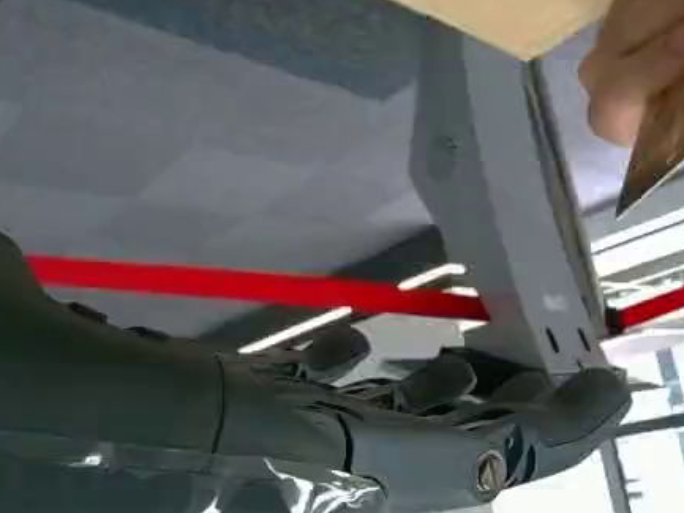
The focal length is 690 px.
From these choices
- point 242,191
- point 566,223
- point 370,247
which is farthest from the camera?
point 370,247

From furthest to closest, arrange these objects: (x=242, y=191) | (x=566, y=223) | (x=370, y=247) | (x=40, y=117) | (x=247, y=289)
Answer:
(x=370, y=247), (x=242, y=191), (x=40, y=117), (x=566, y=223), (x=247, y=289)

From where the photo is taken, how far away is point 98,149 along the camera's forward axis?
7.059 feet

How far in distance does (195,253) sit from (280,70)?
4.810 ft

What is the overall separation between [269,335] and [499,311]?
2753mm

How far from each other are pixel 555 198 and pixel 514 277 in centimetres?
32.2

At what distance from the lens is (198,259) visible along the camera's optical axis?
321.2 cm

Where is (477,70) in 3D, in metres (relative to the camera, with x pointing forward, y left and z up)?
(1.336, -0.274, 0.376)

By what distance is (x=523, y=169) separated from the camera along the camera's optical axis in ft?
4.385

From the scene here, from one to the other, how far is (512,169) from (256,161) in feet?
4.008

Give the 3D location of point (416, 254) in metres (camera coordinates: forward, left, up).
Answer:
(3.245, -0.360, 0.009)

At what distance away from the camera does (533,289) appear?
3.931 feet

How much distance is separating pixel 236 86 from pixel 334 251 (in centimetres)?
155.2

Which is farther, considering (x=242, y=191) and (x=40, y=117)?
(x=242, y=191)

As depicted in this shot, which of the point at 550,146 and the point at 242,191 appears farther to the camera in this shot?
the point at 242,191

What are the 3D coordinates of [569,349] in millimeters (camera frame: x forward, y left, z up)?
(1179, -403, -166)

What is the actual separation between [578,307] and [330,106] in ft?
3.492

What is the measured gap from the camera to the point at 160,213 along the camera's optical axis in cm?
266.3

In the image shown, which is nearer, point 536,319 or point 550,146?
point 536,319

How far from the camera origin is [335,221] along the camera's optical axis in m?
2.974

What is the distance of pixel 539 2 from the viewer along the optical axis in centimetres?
52.1

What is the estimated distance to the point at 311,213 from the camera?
2842 millimetres

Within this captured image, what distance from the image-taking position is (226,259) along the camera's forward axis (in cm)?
326.6
